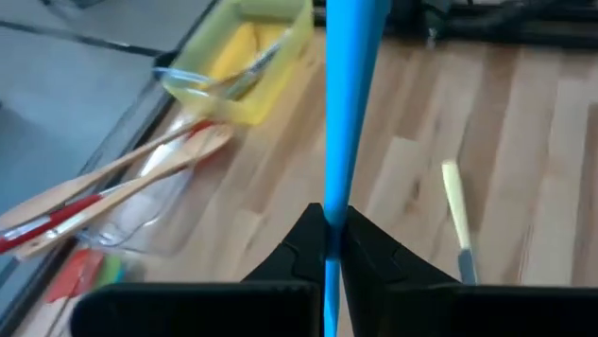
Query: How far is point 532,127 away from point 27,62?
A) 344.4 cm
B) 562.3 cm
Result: A)
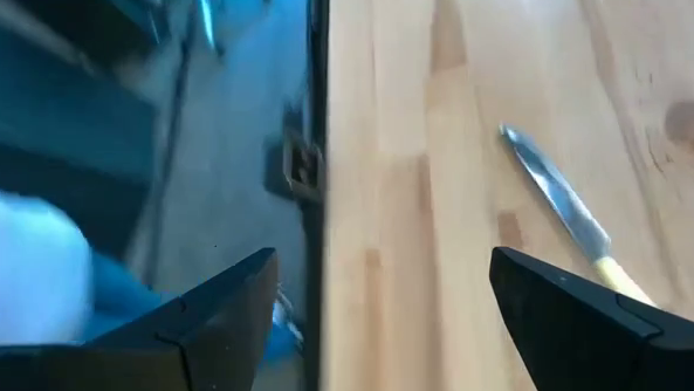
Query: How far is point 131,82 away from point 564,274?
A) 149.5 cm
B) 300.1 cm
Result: B)
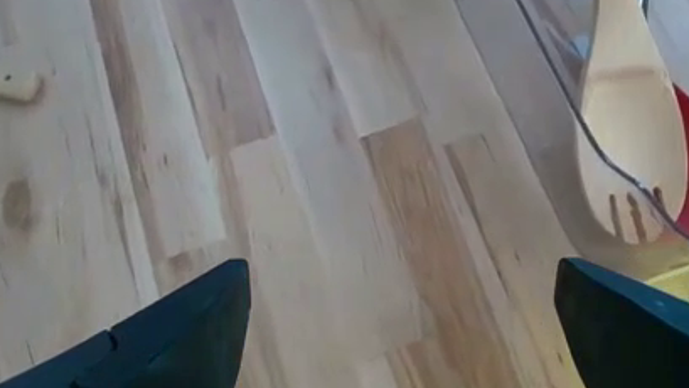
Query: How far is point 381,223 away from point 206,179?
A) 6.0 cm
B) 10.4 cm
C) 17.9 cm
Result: B)
